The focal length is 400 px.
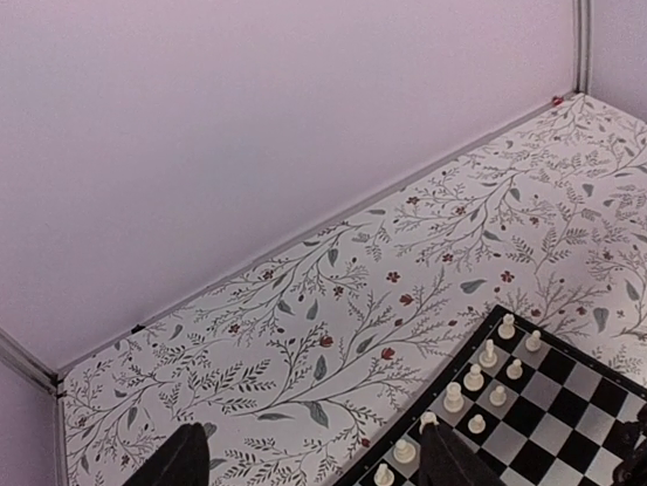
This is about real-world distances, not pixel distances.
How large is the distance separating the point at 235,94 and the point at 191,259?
24.3 cm

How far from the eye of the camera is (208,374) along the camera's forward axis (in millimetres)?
457

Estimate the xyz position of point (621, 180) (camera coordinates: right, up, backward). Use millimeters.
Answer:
(460, 95, -493)

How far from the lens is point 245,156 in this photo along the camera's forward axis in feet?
1.67

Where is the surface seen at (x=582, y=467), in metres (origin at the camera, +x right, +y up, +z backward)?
(0.226, -0.194, -0.259)

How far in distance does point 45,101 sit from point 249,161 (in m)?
0.27

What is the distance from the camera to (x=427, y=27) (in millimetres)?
513

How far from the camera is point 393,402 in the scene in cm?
37.8

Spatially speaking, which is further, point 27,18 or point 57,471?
point 57,471

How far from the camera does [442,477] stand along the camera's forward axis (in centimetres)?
7.9

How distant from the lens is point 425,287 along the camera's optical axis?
0.47 meters

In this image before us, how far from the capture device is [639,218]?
0.44 meters

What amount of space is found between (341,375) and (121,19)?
0.46 m

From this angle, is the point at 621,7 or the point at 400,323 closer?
the point at 400,323

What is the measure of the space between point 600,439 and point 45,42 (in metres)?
0.67

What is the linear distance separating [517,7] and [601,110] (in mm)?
266

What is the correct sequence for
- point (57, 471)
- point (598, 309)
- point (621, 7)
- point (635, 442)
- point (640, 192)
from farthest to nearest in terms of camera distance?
point (621, 7), point (640, 192), point (57, 471), point (598, 309), point (635, 442)

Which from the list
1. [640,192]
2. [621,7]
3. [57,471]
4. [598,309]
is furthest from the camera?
[621,7]

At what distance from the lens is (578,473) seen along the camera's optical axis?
257 mm

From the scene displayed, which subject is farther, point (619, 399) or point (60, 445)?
point (60, 445)

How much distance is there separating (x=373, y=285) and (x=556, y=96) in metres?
0.61

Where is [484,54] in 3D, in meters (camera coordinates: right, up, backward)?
(0.272, 0.314, -0.582)

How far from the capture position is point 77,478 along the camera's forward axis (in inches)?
14.94
